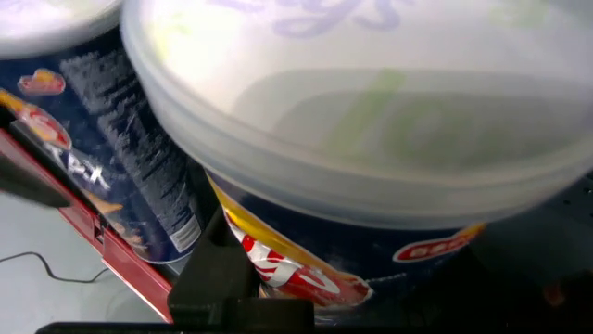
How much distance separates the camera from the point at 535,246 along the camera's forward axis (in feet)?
0.939

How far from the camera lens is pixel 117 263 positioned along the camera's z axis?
10.45 inches

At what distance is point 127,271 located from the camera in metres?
0.262

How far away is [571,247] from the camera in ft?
0.941

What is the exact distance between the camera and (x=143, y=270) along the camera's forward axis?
0.258m

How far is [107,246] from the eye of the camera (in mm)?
273

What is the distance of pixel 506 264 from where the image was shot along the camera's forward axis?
278 mm

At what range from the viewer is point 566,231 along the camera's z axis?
294mm
